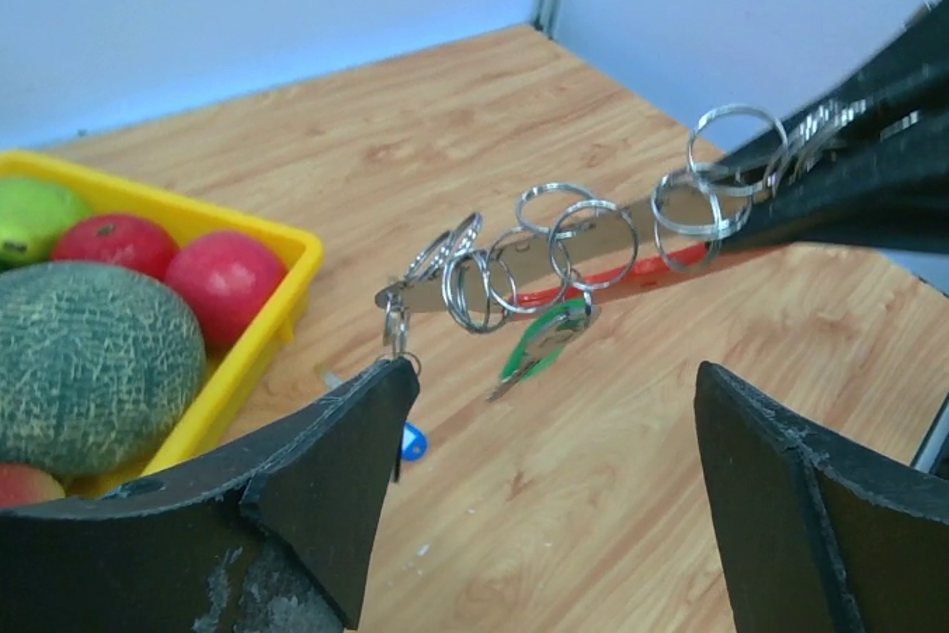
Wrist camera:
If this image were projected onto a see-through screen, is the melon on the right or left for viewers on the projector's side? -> left
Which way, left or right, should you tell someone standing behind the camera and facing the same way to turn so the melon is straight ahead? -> left
